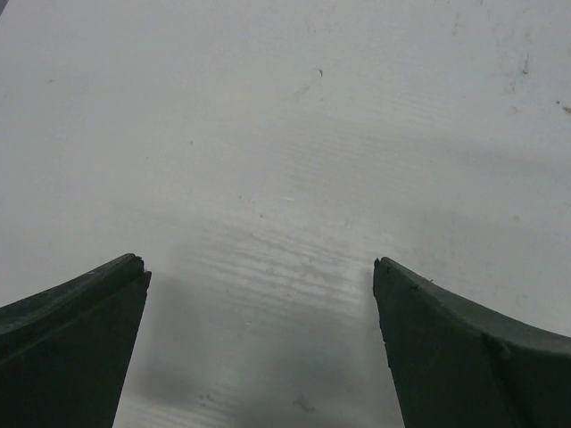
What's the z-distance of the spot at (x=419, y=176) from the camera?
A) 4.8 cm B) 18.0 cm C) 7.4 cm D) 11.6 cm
B

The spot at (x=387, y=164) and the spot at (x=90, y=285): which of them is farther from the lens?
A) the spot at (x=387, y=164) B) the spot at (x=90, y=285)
A

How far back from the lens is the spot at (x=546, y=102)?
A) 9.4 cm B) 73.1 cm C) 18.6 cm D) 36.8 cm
C

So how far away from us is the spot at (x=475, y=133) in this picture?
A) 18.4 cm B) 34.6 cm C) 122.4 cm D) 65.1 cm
A

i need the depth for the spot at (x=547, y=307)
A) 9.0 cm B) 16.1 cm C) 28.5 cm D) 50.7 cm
B

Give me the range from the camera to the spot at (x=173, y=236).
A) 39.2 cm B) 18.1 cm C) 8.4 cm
B

